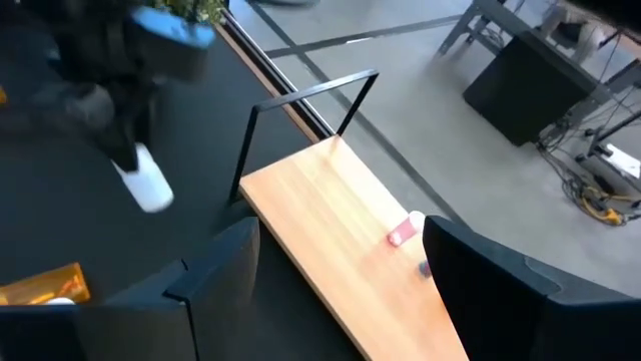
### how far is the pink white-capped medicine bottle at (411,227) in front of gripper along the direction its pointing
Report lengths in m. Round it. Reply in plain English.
The gripper's remaining advance to be level with the pink white-capped medicine bottle at (411,227) is 0.28m.

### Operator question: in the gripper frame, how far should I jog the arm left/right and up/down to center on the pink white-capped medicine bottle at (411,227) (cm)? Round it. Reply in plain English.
To line the gripper up with the pink white-capped medicine bottle at (411,227) in its own frame, it should move 11cm to the right and 15cm down.

